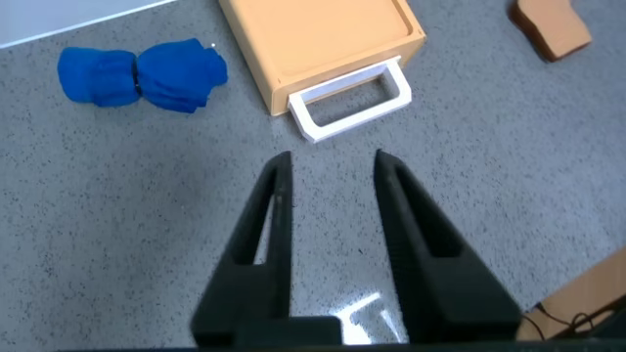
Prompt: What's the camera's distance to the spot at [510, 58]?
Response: 18.6 inches

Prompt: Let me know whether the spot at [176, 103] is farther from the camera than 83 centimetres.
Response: no

